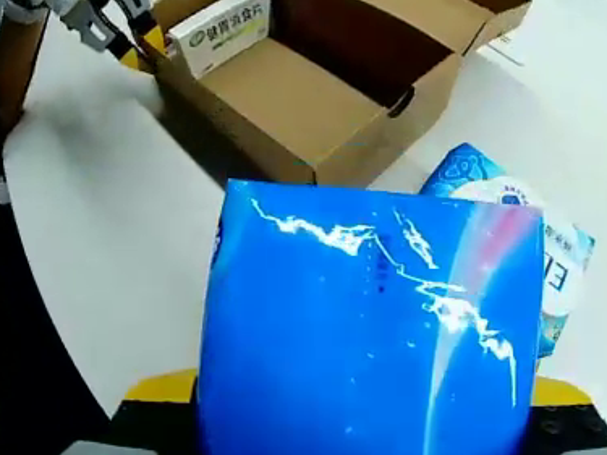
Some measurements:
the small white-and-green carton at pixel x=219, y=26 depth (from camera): 0.31 metres
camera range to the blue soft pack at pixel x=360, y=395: 0.06 metres
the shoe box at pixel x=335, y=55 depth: 0.32 metres
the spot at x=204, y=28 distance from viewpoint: 0.30 metres
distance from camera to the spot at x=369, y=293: 0.07 metres
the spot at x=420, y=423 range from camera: 0.06 metres
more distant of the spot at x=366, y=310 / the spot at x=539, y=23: the spot at x=539, y=23
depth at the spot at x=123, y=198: 0.30 metres
